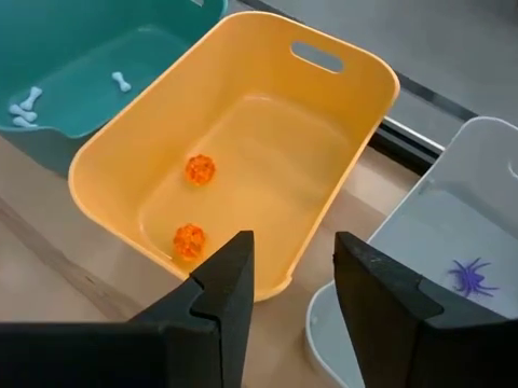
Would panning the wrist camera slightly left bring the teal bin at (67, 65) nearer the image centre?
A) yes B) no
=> A
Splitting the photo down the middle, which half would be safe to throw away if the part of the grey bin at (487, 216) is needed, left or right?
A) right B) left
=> B
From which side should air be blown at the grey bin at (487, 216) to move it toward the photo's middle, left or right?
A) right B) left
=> A
